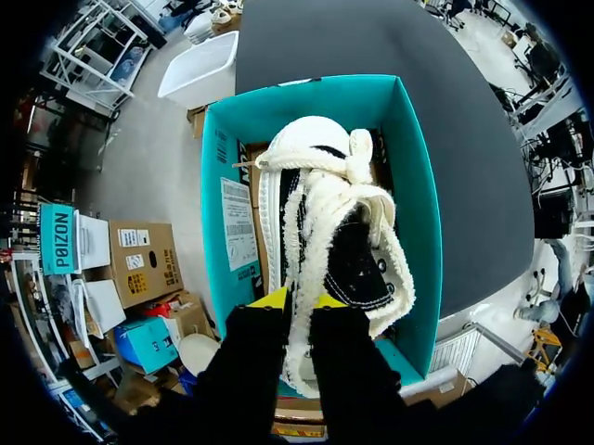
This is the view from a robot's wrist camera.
distance camera the point at (172,160)
(Unit: inches)
=> 49.7 inches from the camera.
Which of these two is further from the camera: the point at (401,209), the point at (245,87)?
=> The farther one is the point at (245,87).
What's the camera depth reading for the point at (415,362)? (Unit: inches)
=> Around 5.9 inches.
Guess how far the point at (219,313) is from the lens. (Unit: inches)
=> Roughly 6.9 inches.
I'd like the distance from the camera to the point at (197,261). (Unit: inches)
=> Maybe 46.8 inches.
The point at (401,209) is how far from the point at (249,240)? (Unit: inches)
=> Looks like 8.4 inches.
